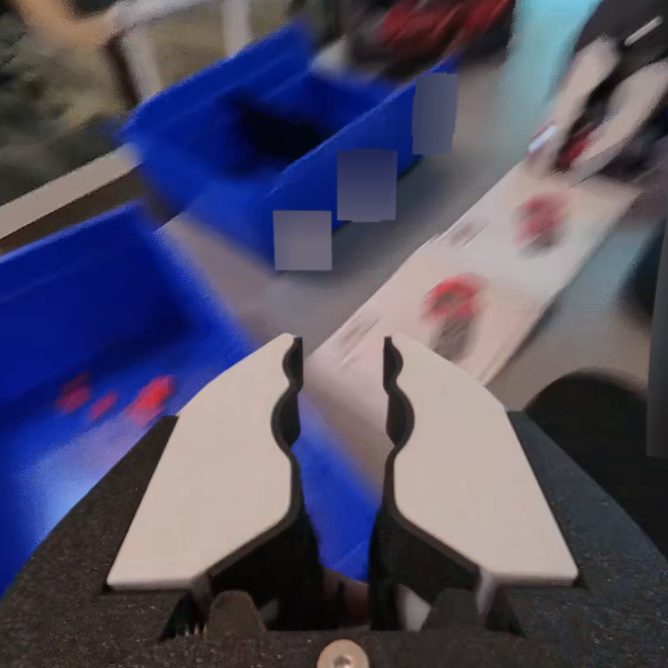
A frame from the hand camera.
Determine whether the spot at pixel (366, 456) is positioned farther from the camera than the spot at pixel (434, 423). Yes
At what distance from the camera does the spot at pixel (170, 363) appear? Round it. 36 centimeters
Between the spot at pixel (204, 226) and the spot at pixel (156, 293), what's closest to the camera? The spot at pixel (156, 293)
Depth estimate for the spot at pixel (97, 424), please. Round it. 33 centimeters
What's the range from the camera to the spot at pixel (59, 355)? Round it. 35 centimeters
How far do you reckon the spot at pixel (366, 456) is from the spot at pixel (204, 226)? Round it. 31 centimeters
